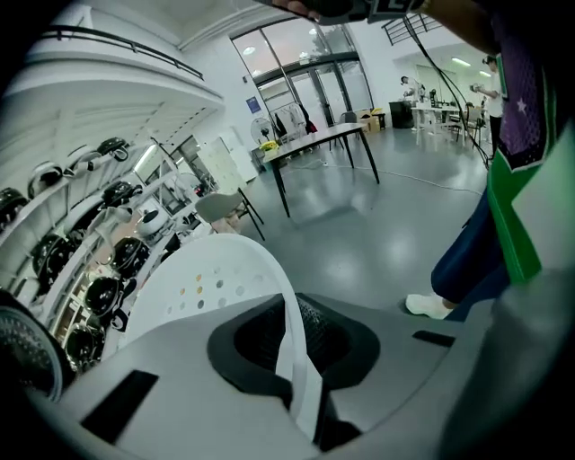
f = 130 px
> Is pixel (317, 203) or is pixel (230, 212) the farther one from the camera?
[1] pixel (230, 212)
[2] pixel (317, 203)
[2] pixel (317, 203)
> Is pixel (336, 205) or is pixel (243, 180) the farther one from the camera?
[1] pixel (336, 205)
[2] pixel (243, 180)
[2] pixel (243, 180)
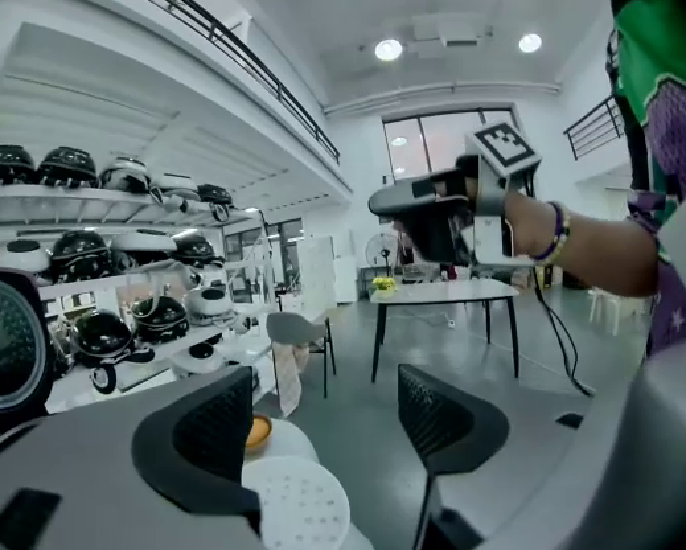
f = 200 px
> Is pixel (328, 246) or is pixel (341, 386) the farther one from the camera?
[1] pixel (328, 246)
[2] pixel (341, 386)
[1] pixel (328, 246)
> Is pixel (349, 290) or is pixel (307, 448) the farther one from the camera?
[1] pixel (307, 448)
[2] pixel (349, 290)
[2] pixel (349, 290)
